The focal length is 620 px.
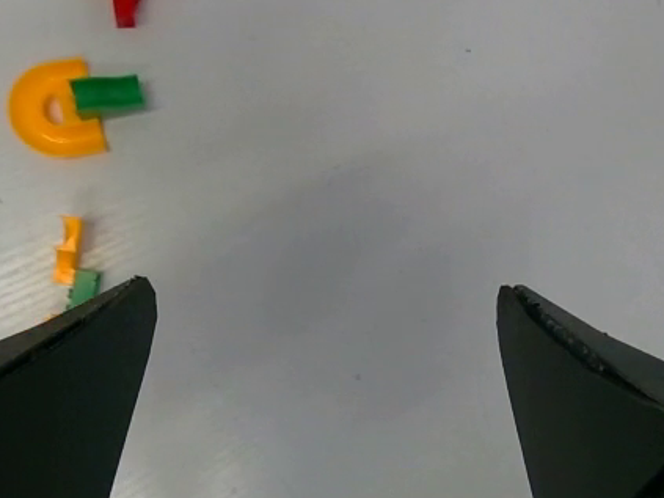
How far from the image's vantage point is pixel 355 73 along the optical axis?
1.150ft

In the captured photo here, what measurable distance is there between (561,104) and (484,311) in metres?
0.143

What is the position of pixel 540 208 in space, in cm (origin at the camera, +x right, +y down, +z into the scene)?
(13.1, -2.6, 38.1)

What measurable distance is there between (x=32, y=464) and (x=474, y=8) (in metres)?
0.356

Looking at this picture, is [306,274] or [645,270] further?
[645,270]

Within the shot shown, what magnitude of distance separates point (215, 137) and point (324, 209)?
71 mm

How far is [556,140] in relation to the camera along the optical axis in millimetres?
385

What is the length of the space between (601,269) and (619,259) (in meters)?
0.015

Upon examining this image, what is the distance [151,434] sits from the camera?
1.047 feet

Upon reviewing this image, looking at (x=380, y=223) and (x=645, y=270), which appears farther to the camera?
(x=645, y=270)

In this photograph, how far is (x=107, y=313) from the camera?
12.4 centimetres

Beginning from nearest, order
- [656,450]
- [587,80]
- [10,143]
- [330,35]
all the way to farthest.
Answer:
[656,450]
[10,143]
[330,35]
[587,80]

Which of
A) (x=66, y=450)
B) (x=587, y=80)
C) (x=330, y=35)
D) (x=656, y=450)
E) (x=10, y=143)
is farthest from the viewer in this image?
(x=587, y=80)

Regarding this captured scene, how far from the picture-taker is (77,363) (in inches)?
4.37

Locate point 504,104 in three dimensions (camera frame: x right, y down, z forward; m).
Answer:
(0.108, -0.090, 0.376)

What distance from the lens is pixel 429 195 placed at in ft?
1.185

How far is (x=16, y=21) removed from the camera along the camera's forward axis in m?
0.304

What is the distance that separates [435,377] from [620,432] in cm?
28.3

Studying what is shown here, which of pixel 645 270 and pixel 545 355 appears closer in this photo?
pixel 545 355

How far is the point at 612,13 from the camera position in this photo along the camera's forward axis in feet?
1.307

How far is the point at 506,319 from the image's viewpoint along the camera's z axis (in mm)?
145

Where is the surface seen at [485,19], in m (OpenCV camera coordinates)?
(0.096, -0.143, 0.373)

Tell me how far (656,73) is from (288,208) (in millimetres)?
274
